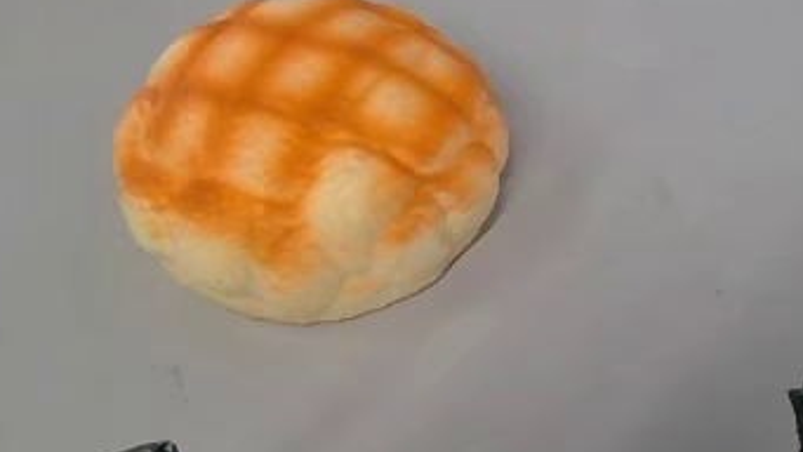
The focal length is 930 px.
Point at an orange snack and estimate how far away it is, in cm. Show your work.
Position in the image: (312, 147)
Opposite edges: (156, 65), (463, 249)
Span in pixels = √((463 − 156)² + (249 − 65)²) = 358 px
Real span ≈ 8.4 cm
Depth = focal length × real span ÷ span in pixels = 930 × 8.4 ÷ 358 = 21.8 cm
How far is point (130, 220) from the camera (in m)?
0.215
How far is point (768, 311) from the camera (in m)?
0.207
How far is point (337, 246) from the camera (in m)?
0.200
